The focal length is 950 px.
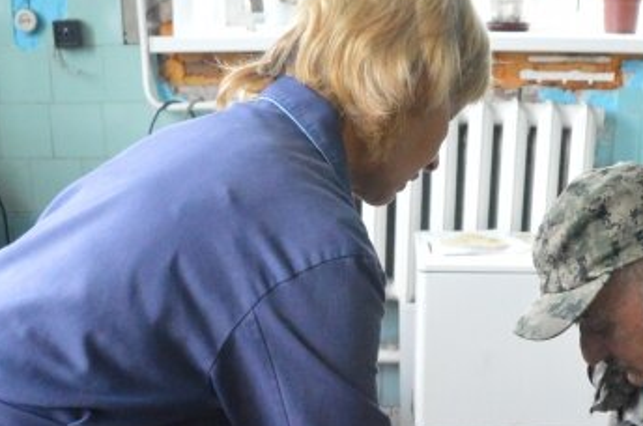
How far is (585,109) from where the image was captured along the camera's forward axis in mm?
2880

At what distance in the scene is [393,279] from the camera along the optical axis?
3175mm

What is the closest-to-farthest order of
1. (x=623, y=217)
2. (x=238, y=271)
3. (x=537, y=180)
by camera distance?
(x=238, y=271) < (x=623, y=217) < (x=537, y=180)

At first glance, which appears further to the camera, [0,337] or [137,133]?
[137,133]

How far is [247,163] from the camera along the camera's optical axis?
101 centimetres

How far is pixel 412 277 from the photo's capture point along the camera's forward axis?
9.89 feet

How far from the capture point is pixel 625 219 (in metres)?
1.14

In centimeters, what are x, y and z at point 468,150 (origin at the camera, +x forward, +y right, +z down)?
(296, 46, -20)

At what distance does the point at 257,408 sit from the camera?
0.99 meters

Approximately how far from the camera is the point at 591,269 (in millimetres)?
1154

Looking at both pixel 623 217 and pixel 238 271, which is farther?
pixel 623 217

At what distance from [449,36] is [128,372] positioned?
1.74 ft

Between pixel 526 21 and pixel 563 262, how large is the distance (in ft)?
6.67

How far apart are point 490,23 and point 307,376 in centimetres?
234

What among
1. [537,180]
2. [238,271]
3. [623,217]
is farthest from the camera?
[537,180]

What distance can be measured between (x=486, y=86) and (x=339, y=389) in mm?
475

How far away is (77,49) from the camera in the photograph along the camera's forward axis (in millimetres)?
3089

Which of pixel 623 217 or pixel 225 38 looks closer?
pixel 623 217

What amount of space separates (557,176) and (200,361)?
2.17 meters

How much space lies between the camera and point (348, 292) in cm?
95

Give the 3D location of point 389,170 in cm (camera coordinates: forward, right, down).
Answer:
(117, 8, -5)

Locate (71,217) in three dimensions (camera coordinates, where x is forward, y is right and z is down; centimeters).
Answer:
(107, -27, 1)

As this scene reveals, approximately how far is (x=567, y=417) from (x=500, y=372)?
0.23m
